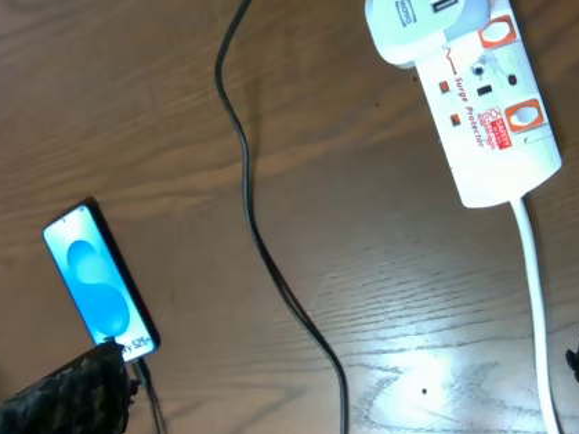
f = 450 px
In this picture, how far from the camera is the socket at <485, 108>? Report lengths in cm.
26.7 centimeters
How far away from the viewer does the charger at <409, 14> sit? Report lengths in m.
0.244 meters
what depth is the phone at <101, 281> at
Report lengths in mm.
459 millimeters
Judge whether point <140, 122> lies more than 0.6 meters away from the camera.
no
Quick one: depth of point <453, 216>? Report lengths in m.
0.311 meters
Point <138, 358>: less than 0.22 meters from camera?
no
